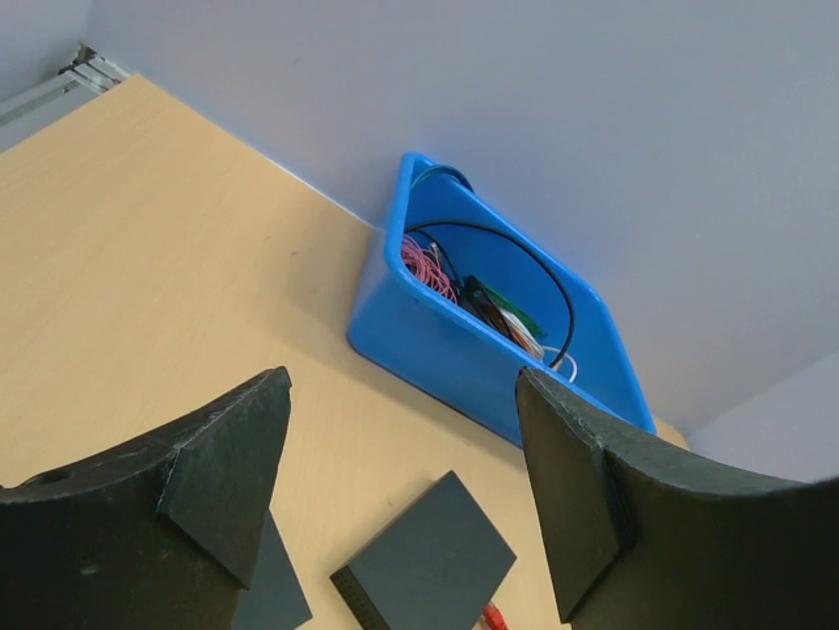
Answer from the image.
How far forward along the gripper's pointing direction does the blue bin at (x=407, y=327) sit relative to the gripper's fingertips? 227 millimeters
